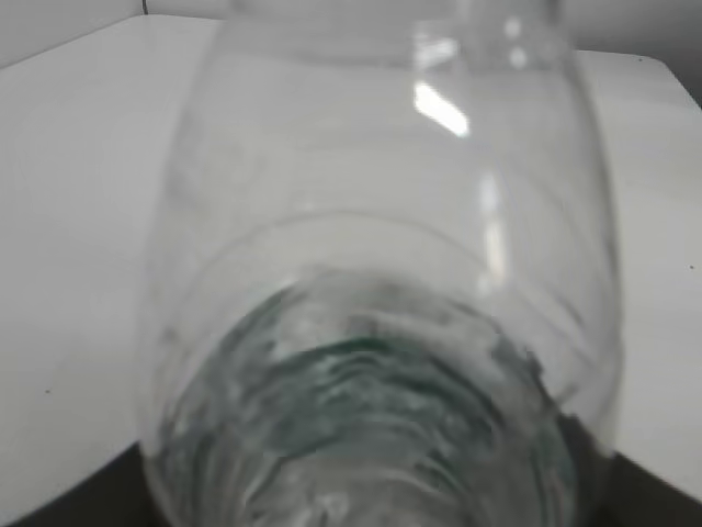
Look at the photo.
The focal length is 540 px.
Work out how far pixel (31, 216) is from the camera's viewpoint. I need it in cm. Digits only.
28.3

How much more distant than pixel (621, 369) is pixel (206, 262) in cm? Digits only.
4.9

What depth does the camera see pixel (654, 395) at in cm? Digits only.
19.4

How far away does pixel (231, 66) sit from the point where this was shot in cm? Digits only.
44.5

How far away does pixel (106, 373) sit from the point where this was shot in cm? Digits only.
20.0

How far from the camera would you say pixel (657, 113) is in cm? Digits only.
40.5

